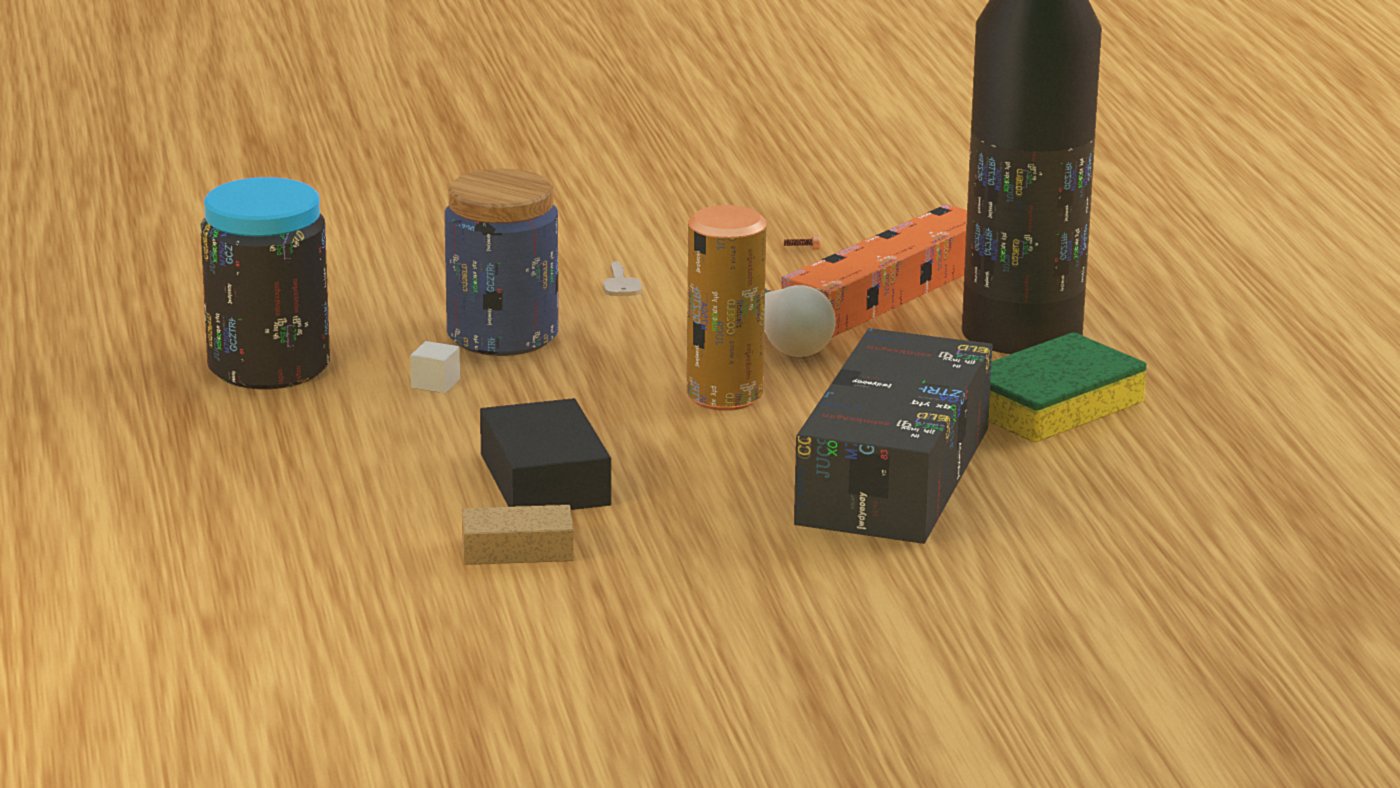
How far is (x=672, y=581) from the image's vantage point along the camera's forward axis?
6.988ft

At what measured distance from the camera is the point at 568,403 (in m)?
2.288

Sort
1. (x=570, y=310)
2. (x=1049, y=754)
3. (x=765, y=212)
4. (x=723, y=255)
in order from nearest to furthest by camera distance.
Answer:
1. (x=1049, y=754)
2. (x=723, y=255)
3. (x=570, y=310)
4. (x=765, y=212)

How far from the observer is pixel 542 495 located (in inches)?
86.97

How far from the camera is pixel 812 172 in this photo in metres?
2.795

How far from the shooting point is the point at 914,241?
8.385 feet

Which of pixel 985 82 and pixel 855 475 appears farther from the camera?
pixel 985 82

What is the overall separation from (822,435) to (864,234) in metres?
0.519

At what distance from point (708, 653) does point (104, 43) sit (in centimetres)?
125.3

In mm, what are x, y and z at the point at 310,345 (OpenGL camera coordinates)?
(-270, 34, -2385)

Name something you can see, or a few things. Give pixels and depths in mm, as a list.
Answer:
- sponge [1062,386]: 2335 mm

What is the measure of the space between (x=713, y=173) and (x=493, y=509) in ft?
2.248

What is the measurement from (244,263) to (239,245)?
0.013 meters

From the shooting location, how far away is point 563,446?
2226 millimetres

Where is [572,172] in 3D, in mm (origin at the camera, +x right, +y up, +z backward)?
(-103, 180, -2789)

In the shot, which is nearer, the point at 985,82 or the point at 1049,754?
the point at 1049,754

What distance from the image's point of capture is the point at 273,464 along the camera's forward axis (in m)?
2.278

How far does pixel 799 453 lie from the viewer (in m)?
2.181
